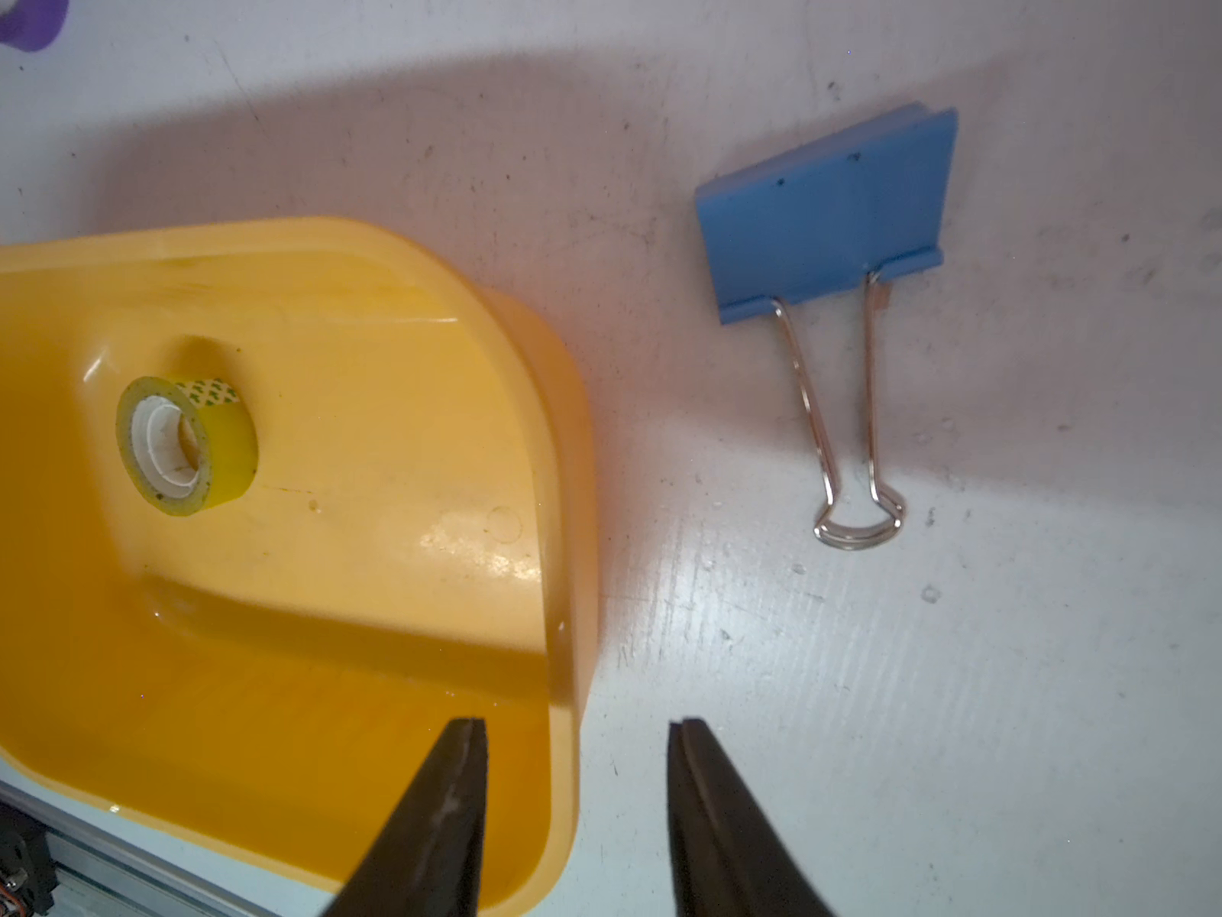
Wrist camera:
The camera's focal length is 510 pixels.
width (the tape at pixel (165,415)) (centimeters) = 5
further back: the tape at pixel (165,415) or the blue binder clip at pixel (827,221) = tape
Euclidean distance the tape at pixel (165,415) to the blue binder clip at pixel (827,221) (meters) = 0.23
